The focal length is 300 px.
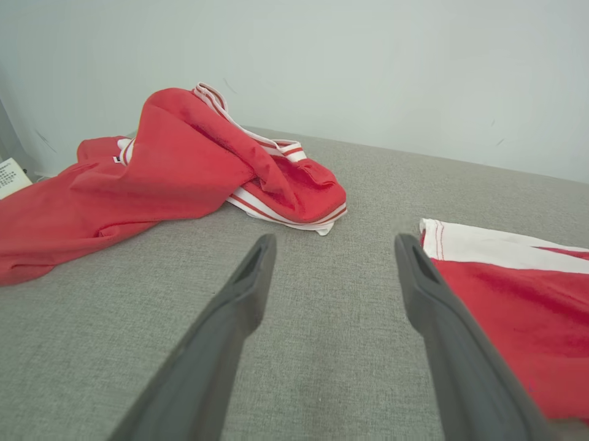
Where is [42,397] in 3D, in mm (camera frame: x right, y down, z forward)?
(-135, 95, 171)

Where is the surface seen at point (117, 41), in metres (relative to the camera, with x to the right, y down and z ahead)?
(-0.333, -0.338, 0.580)

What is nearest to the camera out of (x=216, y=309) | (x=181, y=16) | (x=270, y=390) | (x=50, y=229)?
(x=216, y=309)

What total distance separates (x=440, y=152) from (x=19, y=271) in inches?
25.59

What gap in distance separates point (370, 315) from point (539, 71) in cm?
59.1

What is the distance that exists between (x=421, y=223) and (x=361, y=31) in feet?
1.344

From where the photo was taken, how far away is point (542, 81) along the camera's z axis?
0.491 metres

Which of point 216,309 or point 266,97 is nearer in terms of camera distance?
point 216,309

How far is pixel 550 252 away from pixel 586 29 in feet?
1.661

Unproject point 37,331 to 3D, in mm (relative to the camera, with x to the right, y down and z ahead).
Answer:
(-156, 68, 196)

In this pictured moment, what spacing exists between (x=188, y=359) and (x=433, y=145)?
25.29 inches

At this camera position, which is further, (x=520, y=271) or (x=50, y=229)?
(x=50, y=229)

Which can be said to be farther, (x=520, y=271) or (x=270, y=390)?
(x=520, y=271)

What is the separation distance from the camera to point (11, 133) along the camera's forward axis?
72.4cm

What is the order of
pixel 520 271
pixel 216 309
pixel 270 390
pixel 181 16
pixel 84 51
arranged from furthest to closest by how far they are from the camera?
pixel 84 51 > pixel 181 16 > pixel 520 271 > pixel 270 390 > pixel 216 309

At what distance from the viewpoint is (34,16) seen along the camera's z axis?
1.888 feet

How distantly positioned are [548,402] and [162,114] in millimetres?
372

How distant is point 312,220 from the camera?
240mm

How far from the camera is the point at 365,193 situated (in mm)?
311

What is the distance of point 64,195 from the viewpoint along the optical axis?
264 mm

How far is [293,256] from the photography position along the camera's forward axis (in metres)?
0.238

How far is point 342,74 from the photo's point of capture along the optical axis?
548 mm

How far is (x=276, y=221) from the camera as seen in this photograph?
256mm
